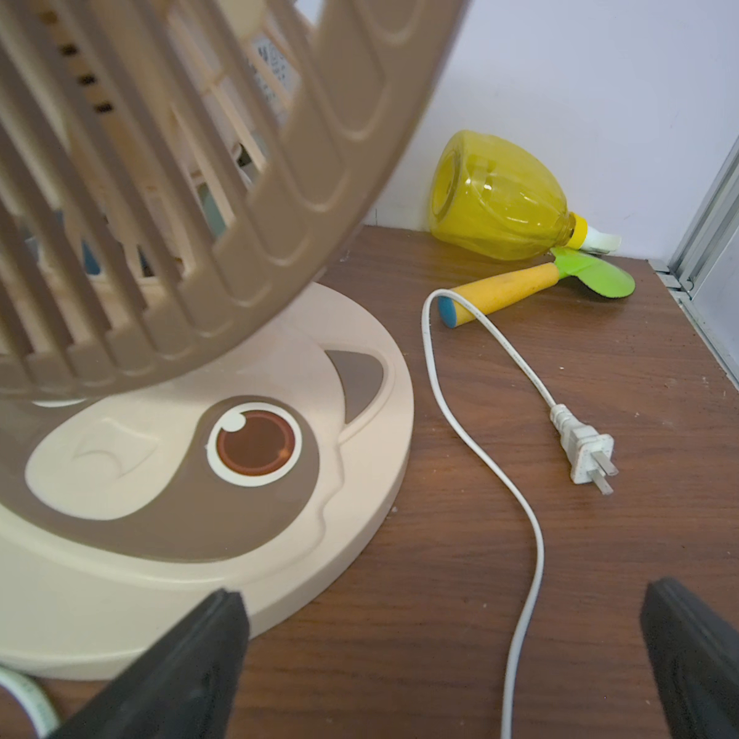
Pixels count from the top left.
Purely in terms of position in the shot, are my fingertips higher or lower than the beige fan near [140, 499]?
Lower.
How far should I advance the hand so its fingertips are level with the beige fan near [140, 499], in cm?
5.8 centimeters.
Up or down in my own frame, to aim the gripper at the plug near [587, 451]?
Down.
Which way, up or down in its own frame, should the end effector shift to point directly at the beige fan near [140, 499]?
Down.
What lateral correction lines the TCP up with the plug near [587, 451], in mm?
Right: 84 millimeters.
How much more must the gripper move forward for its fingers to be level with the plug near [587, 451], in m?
0.115 meters.
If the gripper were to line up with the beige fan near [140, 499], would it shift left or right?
Left.
